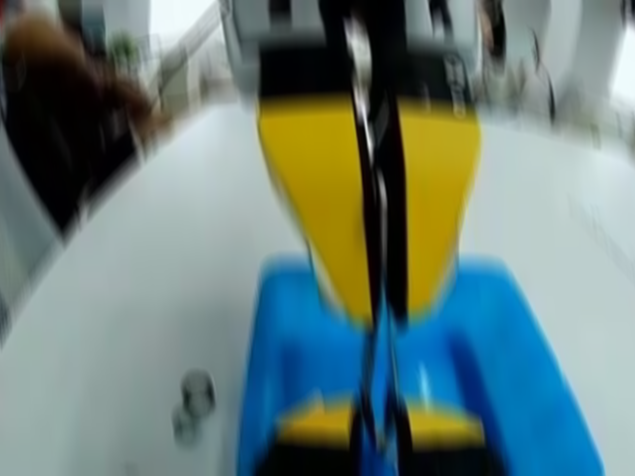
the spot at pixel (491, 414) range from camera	0.13m
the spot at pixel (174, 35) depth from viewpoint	3.67m
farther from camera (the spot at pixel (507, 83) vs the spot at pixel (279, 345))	The spot at pixel (507, 83)
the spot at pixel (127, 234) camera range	0.27m
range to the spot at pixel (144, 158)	0.42m
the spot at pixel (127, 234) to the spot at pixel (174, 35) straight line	4.80m
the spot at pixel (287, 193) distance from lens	0.06m
